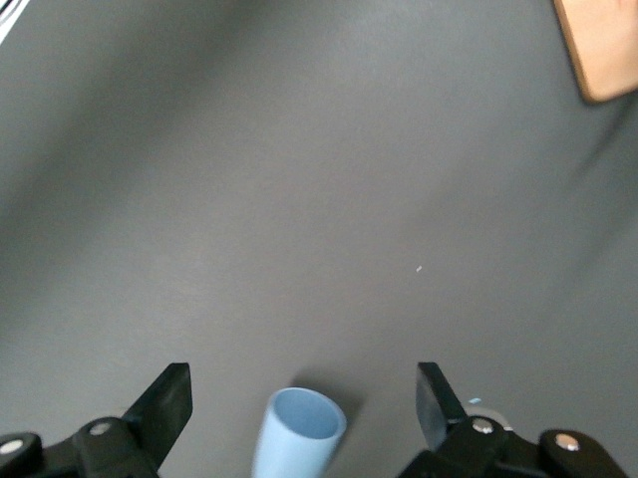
[request] What's the range from the camera to the spot at pixel (14, 144) in inches?
[reply] 16.8 inches from the camera.
[request] Please determine whether the spot at pixel (623, 62) is closer to the camera than the spot at pixel (137, 445). (yes/no)
[reply] no
[request] So how far away from us is the spot at pixel (41, 340) in this picture in inches?
[reply] It's roughly 17.5 inches from the lens.
[request] What's the camera depth reading for the spot at pixel (503, 113) in inches?
[reply] Looks like 15.6 inches.
[request] What's the z-distance of the spot at pixel (282, 181) from the camera in inches?
[reply] It's about 16.3 inches away.
[request] What's the depth to the spot at pixel (455, 273) in inches?
[reply] Maybe 16.2 inches.
[request] What's the straight distance from the spot at pixel (14, 144) over to the spot at pixel (41, 340) in inches?
[reply] It's about 8.8 inches.
